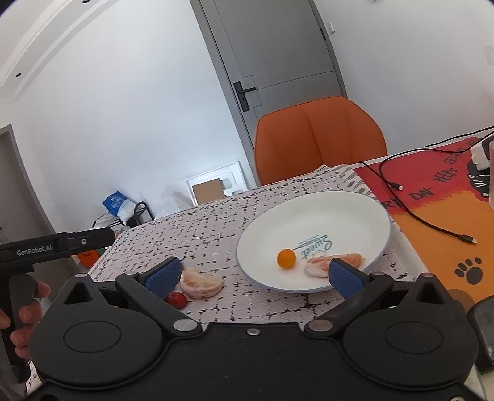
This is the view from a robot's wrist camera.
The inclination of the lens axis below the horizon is 23°.
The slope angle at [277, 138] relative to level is 63°.
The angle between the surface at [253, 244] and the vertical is 46°.
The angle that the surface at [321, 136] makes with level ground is 73°.
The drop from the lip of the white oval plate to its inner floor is 3.4cm.
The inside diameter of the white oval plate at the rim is 19.3cm.
